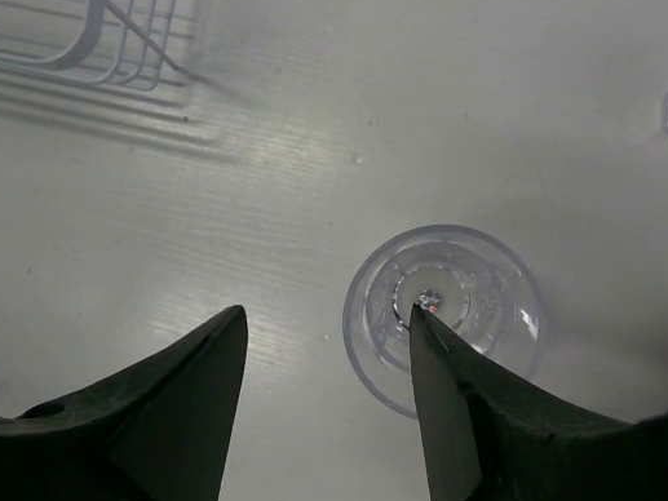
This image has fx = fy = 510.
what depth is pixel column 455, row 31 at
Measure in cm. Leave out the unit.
29.3
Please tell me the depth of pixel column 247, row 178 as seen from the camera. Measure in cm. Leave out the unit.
31.1
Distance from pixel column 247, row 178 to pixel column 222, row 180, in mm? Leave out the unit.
16
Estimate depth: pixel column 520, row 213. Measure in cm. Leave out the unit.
29.1
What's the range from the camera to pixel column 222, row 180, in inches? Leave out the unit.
12.3
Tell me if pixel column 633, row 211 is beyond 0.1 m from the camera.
yes
